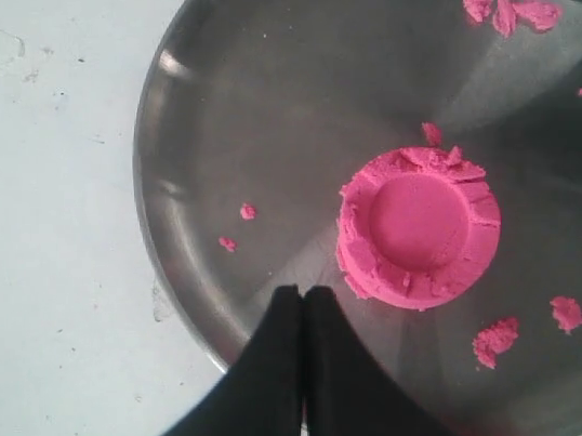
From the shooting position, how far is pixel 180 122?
25.3 centimetres

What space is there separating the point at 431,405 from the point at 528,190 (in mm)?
101

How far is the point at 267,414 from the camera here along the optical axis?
0.07m

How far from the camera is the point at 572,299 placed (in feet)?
0.73

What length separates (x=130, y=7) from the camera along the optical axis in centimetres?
27.7

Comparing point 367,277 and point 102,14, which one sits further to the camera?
point 102,14

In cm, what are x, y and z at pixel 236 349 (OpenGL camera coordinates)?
(-2.3, -5.5, -22.9)

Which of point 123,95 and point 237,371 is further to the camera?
point 123,95

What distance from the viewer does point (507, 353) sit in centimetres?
22.2

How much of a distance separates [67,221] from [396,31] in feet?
0.60

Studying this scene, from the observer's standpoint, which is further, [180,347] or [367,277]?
[180,347]

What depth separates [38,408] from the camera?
242 millimetres

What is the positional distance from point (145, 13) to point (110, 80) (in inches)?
1.60

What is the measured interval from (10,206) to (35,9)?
107 millimetres

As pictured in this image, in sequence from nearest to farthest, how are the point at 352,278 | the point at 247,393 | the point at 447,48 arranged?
the point at 247,393, the point at 352,278, the point at 447,48

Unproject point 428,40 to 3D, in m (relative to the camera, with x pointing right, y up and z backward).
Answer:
(0.067, 0.086, -0.254)

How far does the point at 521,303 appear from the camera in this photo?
22.5 centimetres

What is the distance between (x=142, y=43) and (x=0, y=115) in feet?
0.26

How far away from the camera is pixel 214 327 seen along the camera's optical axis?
23.2 centimetres

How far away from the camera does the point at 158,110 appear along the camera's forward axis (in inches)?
9.82

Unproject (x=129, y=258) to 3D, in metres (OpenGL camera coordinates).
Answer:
(-0.075, -0.018, -0.252)

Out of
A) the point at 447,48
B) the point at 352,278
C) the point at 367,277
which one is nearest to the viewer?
the point at 367,277

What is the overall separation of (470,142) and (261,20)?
11.9 centimetres
